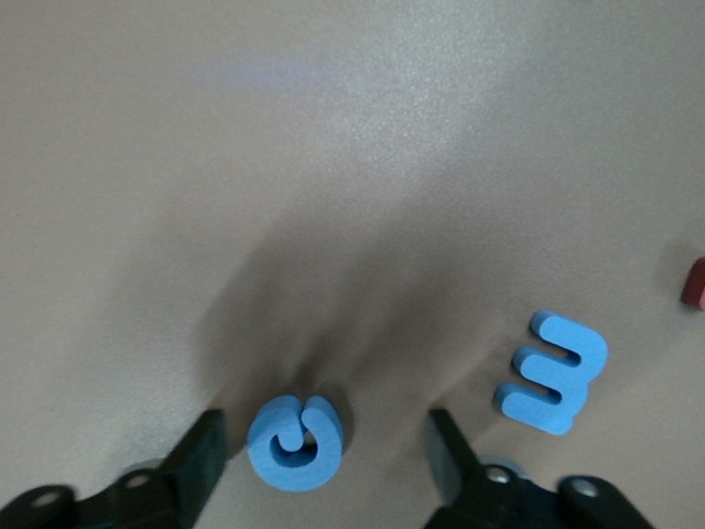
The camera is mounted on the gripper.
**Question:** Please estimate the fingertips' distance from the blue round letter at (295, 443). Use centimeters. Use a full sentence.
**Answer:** Distance from the claw tips to the blue round letter at (295, 443) is estimated at 3.0 centimeters.

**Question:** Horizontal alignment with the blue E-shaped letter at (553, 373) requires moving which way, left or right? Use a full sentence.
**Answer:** In the photo, the blue E-shaped letter at (553, 373) is found to the right of the gripper.

